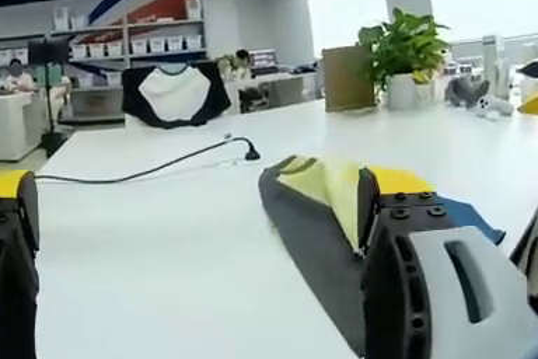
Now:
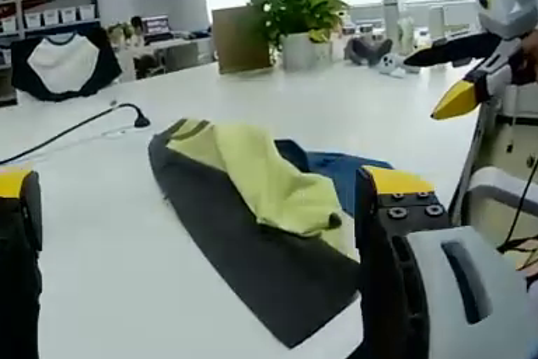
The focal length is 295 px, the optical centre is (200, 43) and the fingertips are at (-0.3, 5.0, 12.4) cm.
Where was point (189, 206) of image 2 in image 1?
[295, 237]
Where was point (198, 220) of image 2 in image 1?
[302, 250]
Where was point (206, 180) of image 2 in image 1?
[312, 213]
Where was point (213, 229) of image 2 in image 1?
[316, 259]
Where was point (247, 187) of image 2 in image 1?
[348, 221]
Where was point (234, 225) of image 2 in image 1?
[335, 256]
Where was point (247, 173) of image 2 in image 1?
[350, 208]
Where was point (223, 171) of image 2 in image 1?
[328, 206]
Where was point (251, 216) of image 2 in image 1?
[349, 248]
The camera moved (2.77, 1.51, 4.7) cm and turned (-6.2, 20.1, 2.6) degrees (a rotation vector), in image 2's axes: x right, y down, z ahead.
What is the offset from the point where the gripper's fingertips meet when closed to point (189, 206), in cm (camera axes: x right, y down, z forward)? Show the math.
Match in image 1: (295, 237)
Lens distortion: too large to triangulate
Depth ≈ 30.6 cm
Right of the camera ≈ -1.3 cm
Down from the camera ≈ 19.1 cm
Offset = (right, down, depth) − fingertips = (-1.3, 19.1, 30.6) − (-0.3, 5.0, 12.4) = (-1.0, 14.1, 18.2) cm
Would closing now pinch that exact spot? no
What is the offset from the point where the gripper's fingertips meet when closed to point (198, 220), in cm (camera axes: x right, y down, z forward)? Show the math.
Match in image 1: (302, 250)
Lens distortion: too large to triangulate
Depth ≈ 28.1 cm
Right of the camera ≈ -0.3 cm
Down from the camera ≈ 19.4 cm
Offset = (right, down, depth) − fingertips = (-0.3, 19.4, 28.1) − (-0.3, 5.0, 12.4) = (0.0, 14.4, 15.7) cm
Would closing now pinch that exact spot? no
